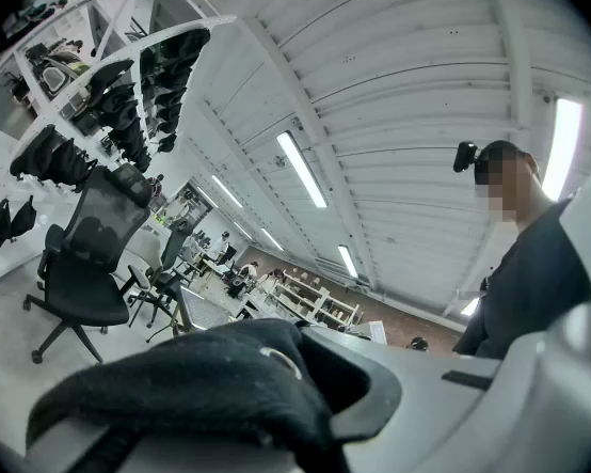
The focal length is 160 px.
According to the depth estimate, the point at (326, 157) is 1.97 meters from the camera.
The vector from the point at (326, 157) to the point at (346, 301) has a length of 3.85 meters.
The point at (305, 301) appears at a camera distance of 4.50 meters.
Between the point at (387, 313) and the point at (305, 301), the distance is 2.33 meters.
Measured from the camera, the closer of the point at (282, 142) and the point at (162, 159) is the point at (282, 142).
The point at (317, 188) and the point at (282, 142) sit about 0.78 meters from each other.
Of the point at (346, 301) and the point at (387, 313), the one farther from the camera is the point at (346, 301).
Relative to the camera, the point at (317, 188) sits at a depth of 2.25 meters.
